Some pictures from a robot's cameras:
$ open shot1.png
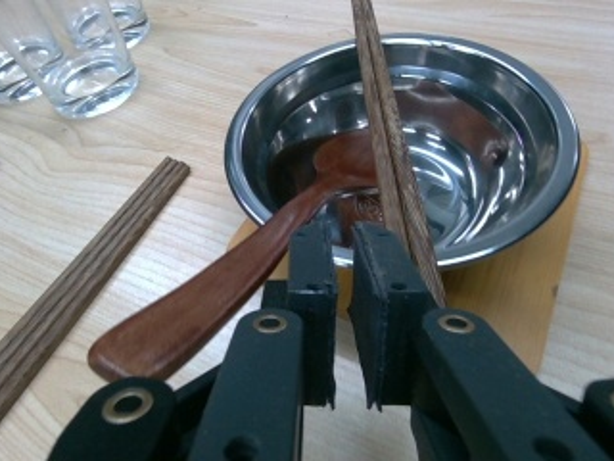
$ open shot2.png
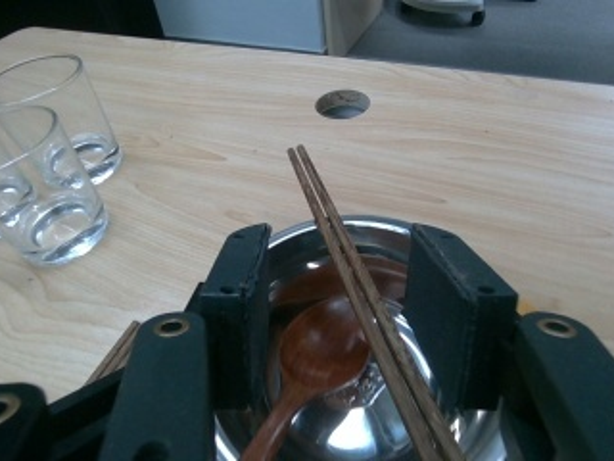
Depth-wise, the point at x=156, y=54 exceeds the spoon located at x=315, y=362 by 310 mm.
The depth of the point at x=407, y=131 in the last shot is 342 mm.
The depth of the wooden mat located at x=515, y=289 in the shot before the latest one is 171 mm.
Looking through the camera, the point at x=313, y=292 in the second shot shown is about 221 mm away.
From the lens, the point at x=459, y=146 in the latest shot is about 322 mm away.
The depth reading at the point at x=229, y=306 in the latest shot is 75 mm.
